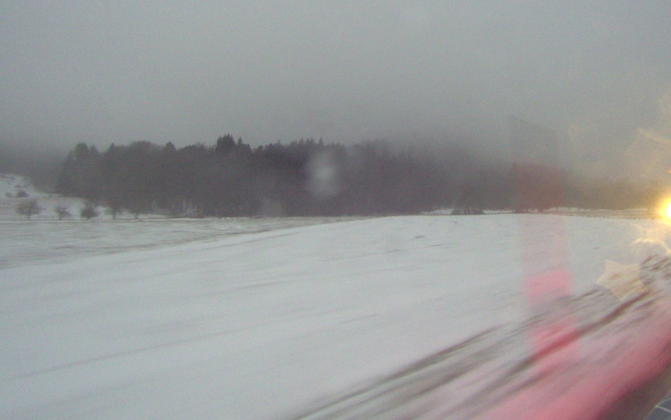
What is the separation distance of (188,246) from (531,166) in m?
19.2

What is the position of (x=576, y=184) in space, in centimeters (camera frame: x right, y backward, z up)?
(219, -365, 22)

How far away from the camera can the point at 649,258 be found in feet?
45.6

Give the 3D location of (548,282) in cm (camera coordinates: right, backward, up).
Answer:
(548, -1035, -179)

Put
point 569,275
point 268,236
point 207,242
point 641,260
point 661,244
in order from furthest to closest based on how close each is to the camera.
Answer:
point 268,236 → point 207,242 → point 661,244 → point 641,260 → point 569,275

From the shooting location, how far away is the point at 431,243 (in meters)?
21.7

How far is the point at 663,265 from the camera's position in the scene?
12064mm

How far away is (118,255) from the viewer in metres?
17.1

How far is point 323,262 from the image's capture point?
48.9 ft

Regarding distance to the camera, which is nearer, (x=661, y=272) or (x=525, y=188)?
(x=525, y=188)

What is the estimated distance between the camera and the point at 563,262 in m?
14.6

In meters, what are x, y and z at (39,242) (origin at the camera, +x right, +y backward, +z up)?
(-16.39, -22.76, -1.69)

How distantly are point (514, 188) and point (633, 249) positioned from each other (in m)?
18.3

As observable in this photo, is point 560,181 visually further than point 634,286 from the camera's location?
No

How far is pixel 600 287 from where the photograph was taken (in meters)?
9.32

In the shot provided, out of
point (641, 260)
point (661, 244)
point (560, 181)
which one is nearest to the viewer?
point (560, 181)

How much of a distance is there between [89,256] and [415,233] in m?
19.7

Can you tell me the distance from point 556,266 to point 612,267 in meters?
1.58

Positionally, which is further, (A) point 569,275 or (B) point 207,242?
(B) point 207,242

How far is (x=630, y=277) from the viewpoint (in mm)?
10256

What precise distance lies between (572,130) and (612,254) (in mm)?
15444

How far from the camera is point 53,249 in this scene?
62.1 feet

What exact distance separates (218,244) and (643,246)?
66.7 feet
